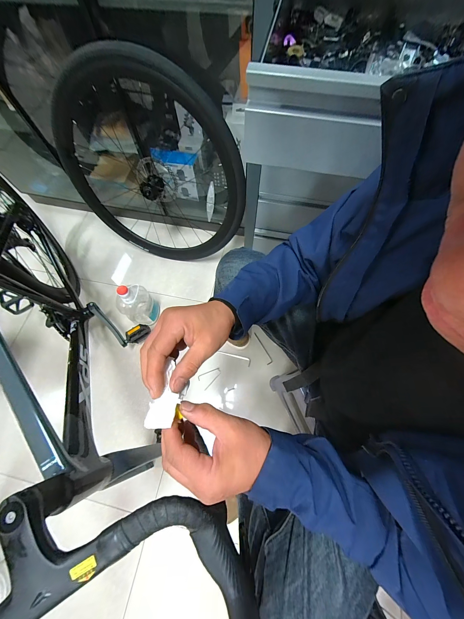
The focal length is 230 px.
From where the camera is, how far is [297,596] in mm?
316

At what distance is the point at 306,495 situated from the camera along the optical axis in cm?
24.7

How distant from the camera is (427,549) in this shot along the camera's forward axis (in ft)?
0.560

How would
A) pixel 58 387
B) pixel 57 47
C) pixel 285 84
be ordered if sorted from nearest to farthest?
pixel 285 84, pixel 58 387, pixel 57 47

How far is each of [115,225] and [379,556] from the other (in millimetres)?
1187

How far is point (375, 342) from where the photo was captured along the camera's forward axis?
25.7 cm

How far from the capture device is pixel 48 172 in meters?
1.079

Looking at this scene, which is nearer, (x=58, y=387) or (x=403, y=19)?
(x=403, y=19)

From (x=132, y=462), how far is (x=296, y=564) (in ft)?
1.226

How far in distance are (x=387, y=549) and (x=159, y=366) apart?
1.059 ft

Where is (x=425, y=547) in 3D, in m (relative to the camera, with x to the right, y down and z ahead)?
(0.146, 0.180, 0.172)

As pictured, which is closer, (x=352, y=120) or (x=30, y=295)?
(x=352, y=120)

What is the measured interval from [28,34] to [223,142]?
2.216 m

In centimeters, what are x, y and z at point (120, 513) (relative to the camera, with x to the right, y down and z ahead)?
(-35.7, 65.3, 72.9)

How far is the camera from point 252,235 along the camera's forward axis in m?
0.918

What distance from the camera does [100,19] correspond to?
0.558 meters

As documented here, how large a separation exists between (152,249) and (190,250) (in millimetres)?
193

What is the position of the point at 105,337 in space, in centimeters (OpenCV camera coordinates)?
(-52.3, 11.4, 94.2)

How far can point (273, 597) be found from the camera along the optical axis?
323 mm

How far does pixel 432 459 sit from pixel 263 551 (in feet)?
1.213

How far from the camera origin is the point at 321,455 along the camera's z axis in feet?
0.931

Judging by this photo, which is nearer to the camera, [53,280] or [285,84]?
[285,84]

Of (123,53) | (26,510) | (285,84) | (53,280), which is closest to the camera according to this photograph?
(285,84)
